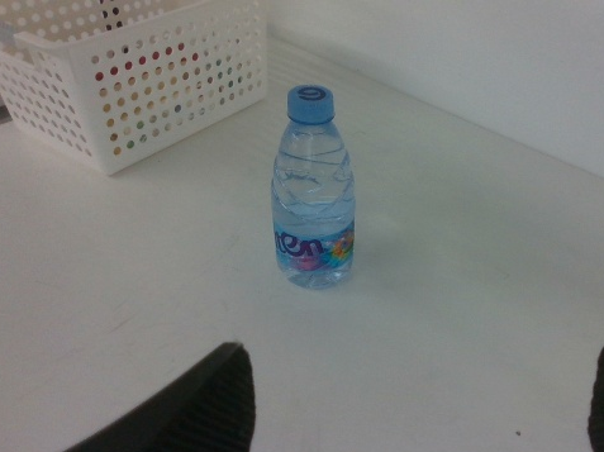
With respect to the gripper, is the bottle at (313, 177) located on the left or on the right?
left
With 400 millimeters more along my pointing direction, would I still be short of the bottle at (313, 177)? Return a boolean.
false
